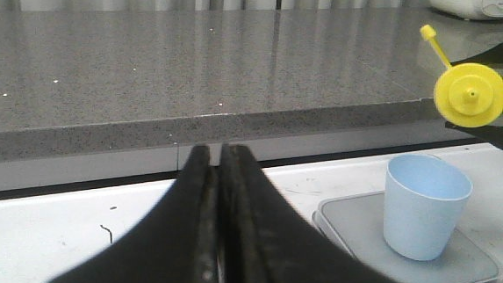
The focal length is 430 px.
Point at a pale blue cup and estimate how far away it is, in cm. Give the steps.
Position in the image: (421, 185)
Endpoints: (395, 251), (438, 159)
Span in the image = √((438 - 395)² + (251 - 159)²) = 102 px
Actual span ≈ 10.2 cm
Depth = focal length · actual span / span in the image = 430 · 10.2 / 102 = 43.0 cm
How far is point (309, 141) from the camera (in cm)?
64.4
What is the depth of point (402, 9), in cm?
129.7
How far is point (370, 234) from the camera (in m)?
0.458
